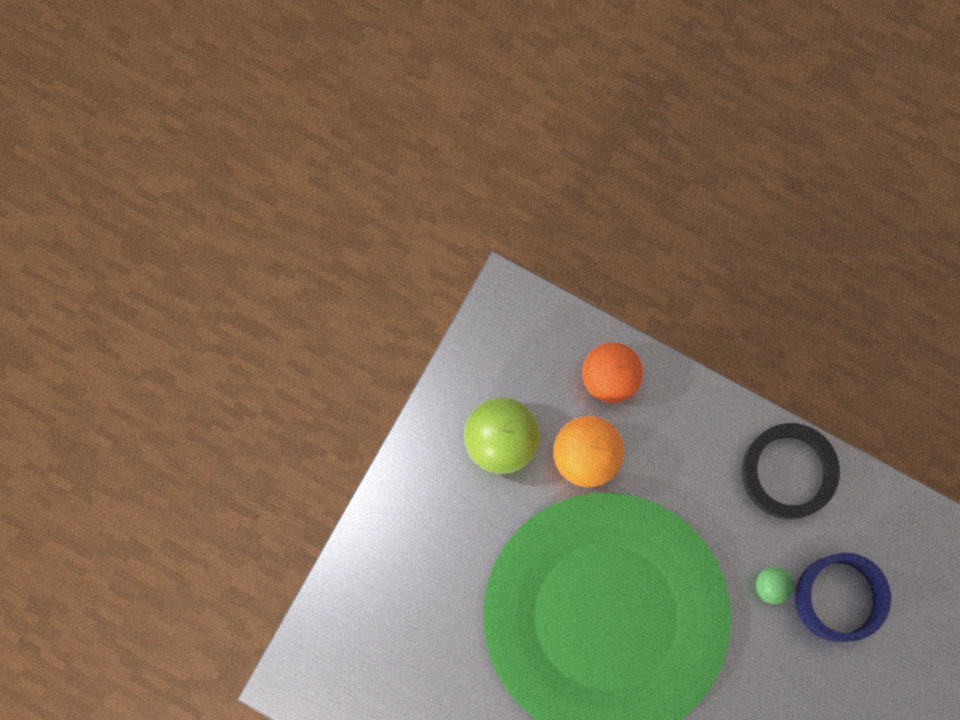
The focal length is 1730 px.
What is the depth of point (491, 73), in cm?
274.3
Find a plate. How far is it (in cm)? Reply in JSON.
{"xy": [606, 612], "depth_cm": 185.8}
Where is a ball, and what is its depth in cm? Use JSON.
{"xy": [774, 585], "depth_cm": 182.8}
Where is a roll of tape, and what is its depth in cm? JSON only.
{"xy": [825, 458], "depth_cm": 186.8}
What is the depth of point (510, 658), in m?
1.84
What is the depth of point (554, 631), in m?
1.85
